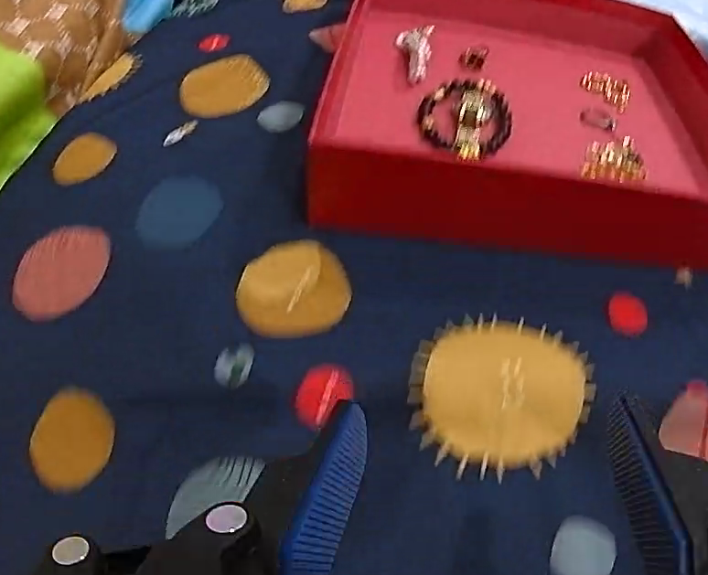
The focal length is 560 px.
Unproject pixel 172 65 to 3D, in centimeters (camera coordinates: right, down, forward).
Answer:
(-12.5, -14.0, 33.6)

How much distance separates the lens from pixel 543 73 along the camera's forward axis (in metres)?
0.35

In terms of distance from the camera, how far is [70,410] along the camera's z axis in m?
0.19

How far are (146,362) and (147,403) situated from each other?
1.7 centimetres

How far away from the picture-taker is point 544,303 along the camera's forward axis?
231 mm

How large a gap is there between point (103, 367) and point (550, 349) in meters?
0.18

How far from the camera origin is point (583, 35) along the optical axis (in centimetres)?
38.0

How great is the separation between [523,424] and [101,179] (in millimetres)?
231

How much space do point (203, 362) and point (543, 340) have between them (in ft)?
0.44

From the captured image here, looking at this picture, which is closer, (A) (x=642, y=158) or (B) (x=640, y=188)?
(B) (x=640, y=188)

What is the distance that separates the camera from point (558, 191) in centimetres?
21.5

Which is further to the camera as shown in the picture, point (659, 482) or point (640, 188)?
point (640, 188)

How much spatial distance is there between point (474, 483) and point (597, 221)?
12.5 centimetres

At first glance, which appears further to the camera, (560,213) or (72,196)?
(72,196)

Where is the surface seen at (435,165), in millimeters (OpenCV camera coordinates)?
(31, -48, 213)

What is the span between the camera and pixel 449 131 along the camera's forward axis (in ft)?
0.98

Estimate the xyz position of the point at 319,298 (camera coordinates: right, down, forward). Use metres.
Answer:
(-0.014, 0.004, 0.227)

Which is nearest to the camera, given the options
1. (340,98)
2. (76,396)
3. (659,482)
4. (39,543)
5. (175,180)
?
(659,482)

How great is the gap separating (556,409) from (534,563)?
6.2cm

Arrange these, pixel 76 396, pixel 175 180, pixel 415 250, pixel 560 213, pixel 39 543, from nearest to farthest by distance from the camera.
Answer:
pixel 39 543
pixel 76 396
pixel 560 213
pixel 415 250
pixel 175 180

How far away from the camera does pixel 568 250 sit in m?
0.24

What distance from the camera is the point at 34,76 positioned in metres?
0.28

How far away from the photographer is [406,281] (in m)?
0.23
